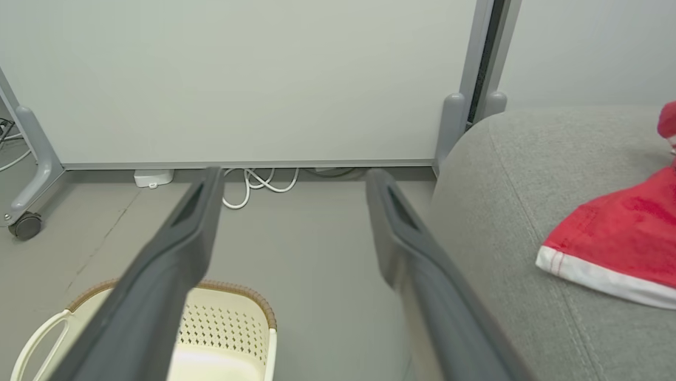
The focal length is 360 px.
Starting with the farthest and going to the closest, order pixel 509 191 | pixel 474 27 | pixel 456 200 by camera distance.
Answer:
pixel 474 27 → pixel 456 200 → pixel 509 191

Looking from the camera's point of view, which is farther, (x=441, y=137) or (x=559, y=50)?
(x=441, y=137)

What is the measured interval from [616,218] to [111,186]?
3.280 feet

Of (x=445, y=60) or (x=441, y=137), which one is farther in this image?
(x=441, y=137)

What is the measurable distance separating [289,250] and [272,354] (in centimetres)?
33.8

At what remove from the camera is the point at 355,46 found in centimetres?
66.5

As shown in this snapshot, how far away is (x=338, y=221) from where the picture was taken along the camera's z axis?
0.803 meters

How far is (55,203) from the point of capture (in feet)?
2.726

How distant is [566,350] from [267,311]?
0.318 metres

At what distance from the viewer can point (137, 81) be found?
2.286ft

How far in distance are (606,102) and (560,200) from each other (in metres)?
0.557

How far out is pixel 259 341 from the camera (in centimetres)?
52.6

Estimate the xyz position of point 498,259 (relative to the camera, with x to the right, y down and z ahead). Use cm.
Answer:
(14.4, 6.1, 34.8)

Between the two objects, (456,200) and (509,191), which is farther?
(456,200)

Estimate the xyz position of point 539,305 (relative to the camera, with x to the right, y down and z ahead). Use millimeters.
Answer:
(149, 85, 290)

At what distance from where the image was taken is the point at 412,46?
669mm

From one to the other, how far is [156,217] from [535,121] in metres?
0.760

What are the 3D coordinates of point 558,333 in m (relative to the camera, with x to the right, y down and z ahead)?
(0.151, 0.098, 0.269)

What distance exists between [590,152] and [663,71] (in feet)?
1.690

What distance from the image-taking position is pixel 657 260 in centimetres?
25.7

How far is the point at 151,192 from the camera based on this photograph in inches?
34.18

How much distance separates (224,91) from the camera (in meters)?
0.716

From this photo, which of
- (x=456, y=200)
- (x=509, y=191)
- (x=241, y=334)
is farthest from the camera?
(x=241, y=334)
